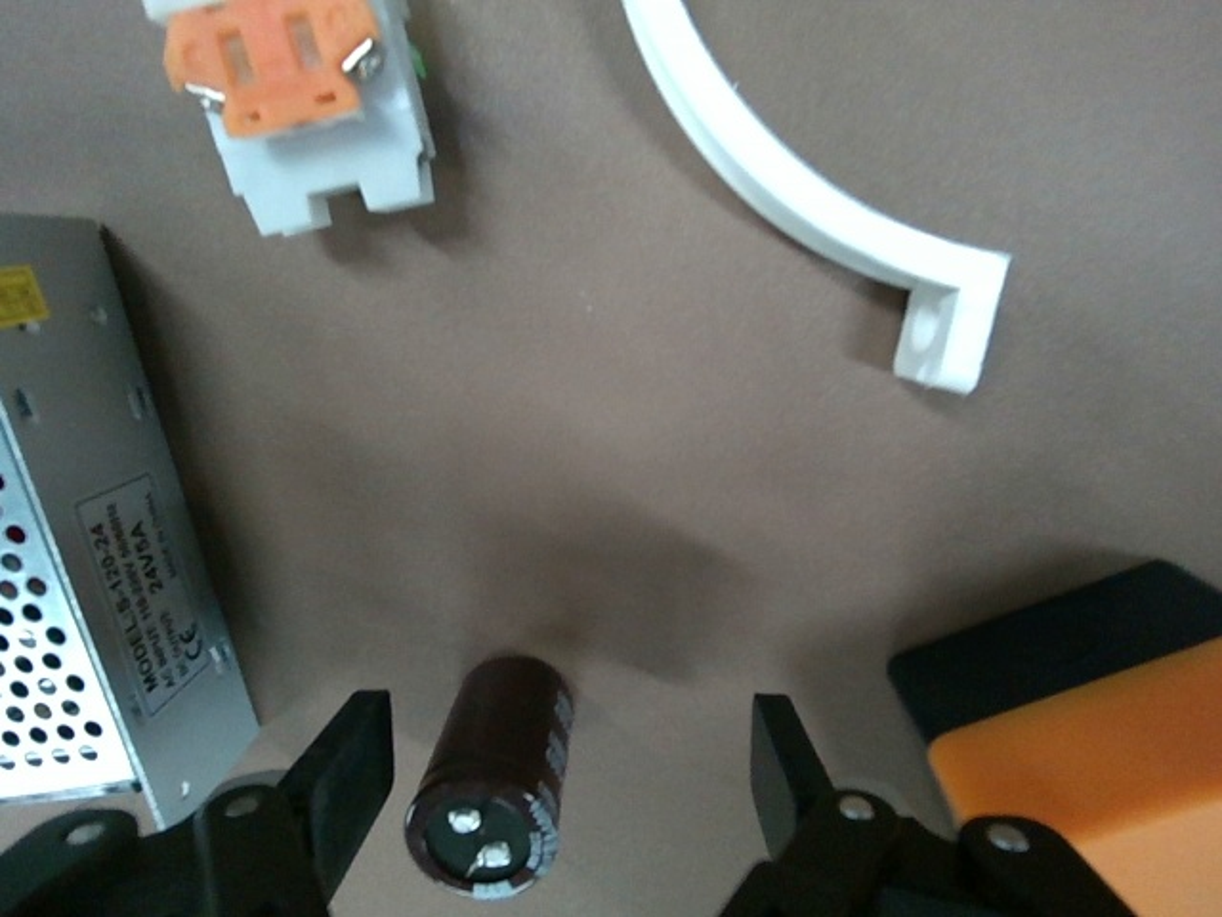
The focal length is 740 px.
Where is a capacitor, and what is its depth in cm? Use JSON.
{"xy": [491, 774], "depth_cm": 14.3}
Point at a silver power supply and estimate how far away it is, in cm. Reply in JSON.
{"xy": [98, 516], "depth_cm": 14.5}
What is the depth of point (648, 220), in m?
0.152
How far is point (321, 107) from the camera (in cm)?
12.3
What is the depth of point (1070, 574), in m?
0.170
